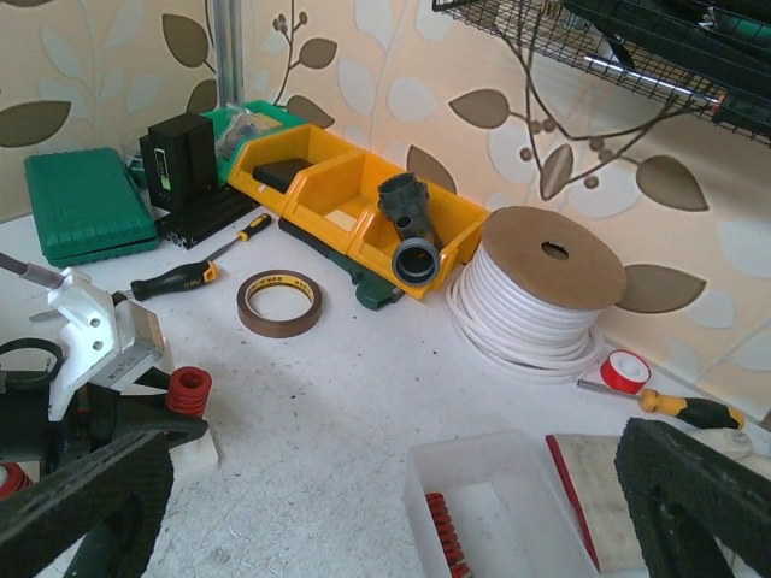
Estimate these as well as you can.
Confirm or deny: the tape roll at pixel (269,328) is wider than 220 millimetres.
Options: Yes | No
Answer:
No
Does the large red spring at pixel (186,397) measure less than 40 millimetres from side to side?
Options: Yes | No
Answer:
Yes
